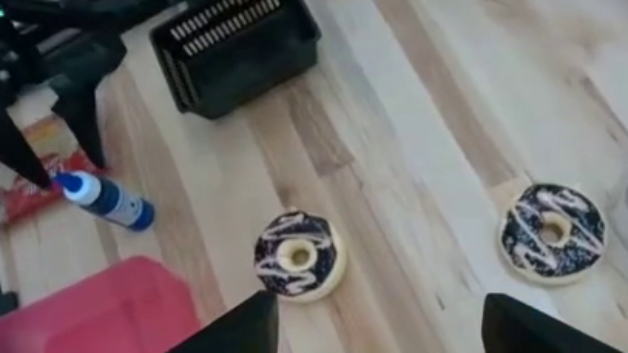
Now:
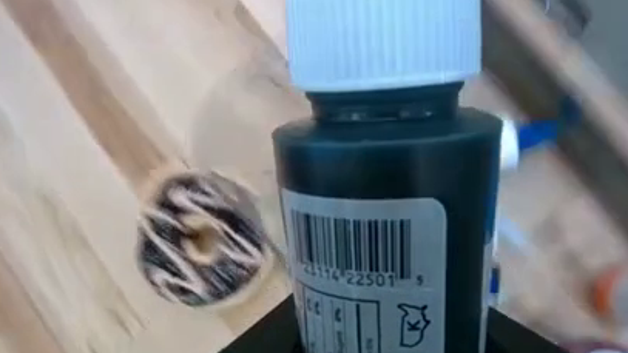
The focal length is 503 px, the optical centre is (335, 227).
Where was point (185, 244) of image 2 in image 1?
[542, 231]
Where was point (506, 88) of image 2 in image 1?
out of view
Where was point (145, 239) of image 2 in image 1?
[513, 222]
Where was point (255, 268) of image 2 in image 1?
[596, 257]
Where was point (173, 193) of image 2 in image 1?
[540, 194]
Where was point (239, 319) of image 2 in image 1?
[560, 296]
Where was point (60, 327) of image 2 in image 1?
[415, 276]
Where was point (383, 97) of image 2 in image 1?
out of view
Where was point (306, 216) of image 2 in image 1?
moved
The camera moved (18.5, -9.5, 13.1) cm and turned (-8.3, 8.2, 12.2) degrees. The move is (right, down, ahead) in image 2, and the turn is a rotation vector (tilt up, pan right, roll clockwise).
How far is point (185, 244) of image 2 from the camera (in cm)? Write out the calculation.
Match in image 1: (542, 231)
Lens distortion: small
Without the rotation = (542, 231) rotated by (8.3, -8.2, -12.2) degrees = (454, 124)
Parallax in x = 454 - 185 = 269 px
Pixels from centre = 454 - 335 = 119 px
Depth = (focal length * move right - pixels from centre * move ahead) / parallax = (503 * 18.5 - 119 * 13.1) / 269 = (9305.5 - 1558.9) / 269 = 7746.6 / 269 = 28.8 cm
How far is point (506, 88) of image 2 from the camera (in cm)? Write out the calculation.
Match in image 1: out of view, so can't triangulate
Estimated depth ≈ 29.4 cm
